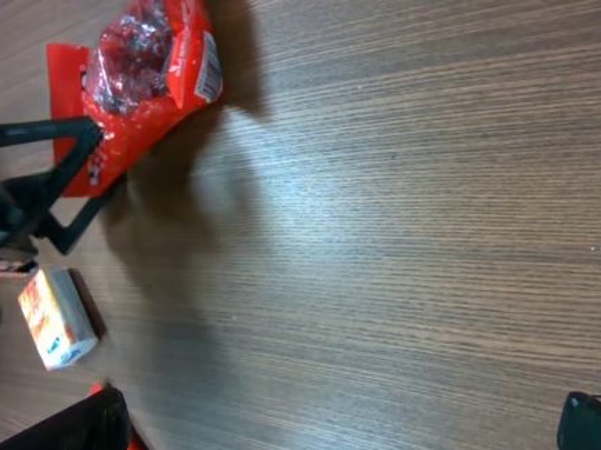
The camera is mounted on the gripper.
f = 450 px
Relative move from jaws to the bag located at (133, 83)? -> Left 5.2 inches, up 1.9 inches, forward 8.7 inches.
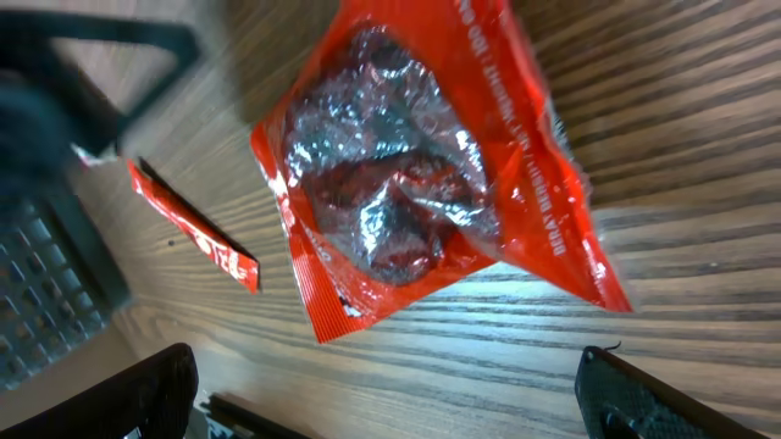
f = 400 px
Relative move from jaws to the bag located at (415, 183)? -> Right 0.3 inches, up 1.3 inches, forward 1.3 inches.
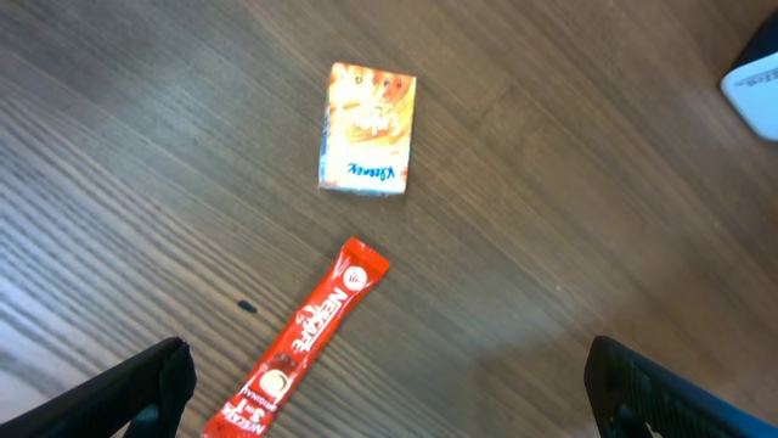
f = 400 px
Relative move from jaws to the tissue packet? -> Left 0.5 inches, up 0.7 inches, forward 6.6 inches.
